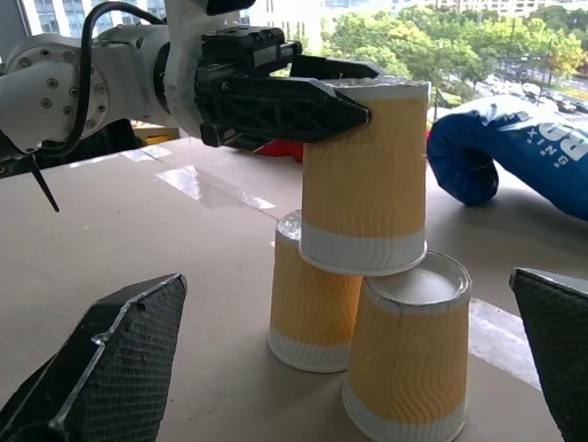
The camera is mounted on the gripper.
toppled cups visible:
no
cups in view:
yes
